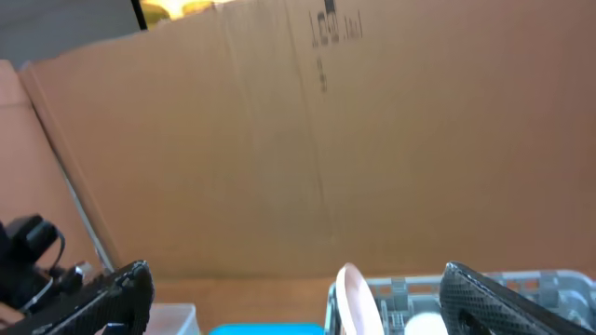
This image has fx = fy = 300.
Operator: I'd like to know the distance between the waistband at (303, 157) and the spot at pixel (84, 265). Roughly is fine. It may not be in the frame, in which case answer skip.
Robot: skip
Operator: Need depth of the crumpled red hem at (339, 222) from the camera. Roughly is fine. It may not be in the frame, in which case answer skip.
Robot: skip
